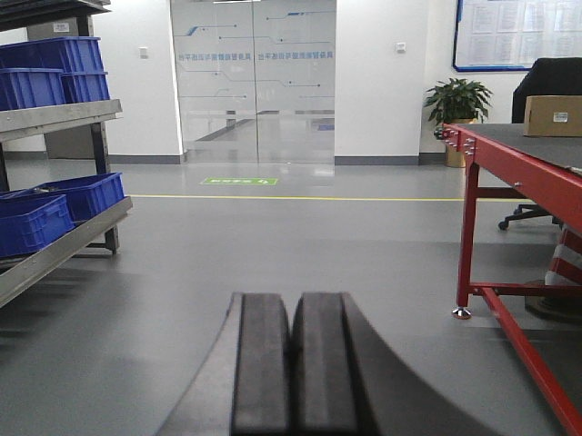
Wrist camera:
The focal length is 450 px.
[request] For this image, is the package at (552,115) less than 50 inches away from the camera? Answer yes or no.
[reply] No.
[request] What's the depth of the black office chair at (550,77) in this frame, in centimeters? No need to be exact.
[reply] I'd estimate 300 centimeters.
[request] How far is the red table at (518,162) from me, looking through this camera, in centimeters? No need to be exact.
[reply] Depth: 138 centimeters.
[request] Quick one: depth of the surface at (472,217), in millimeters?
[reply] Roughly 1844 millimeters.
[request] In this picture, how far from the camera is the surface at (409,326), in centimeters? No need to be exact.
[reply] 186 centimeters.
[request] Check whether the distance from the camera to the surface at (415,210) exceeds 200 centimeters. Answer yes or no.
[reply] Yes.
